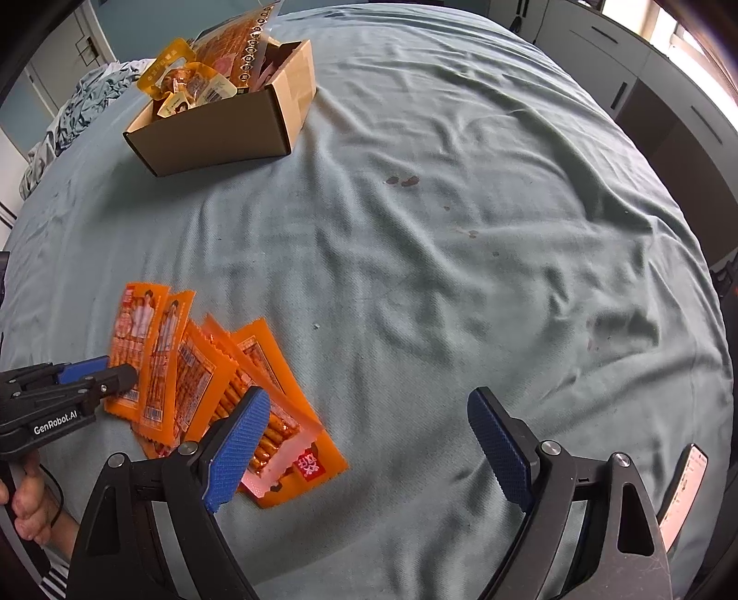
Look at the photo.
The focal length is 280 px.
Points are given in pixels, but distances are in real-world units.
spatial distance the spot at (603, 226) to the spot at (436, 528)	27.3 centimetres
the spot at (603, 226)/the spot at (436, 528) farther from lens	the spot at (603, 226)
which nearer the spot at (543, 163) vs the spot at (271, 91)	the spot at (271, 91)
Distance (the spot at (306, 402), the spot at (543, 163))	28.5 centimetres
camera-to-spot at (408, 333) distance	17.1 centimetres
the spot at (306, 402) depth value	15.7 centimetres
